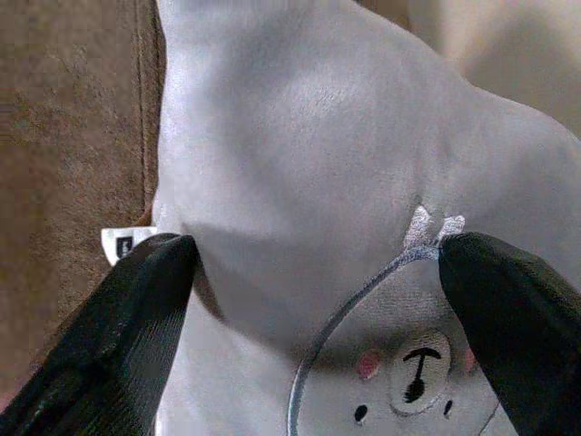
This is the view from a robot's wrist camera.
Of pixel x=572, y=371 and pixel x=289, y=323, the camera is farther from pixel x=289, y=323.
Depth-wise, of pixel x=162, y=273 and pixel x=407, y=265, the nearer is pixel x=162, y=273.
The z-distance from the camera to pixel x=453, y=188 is 4 in.
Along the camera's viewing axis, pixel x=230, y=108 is 3 in out.
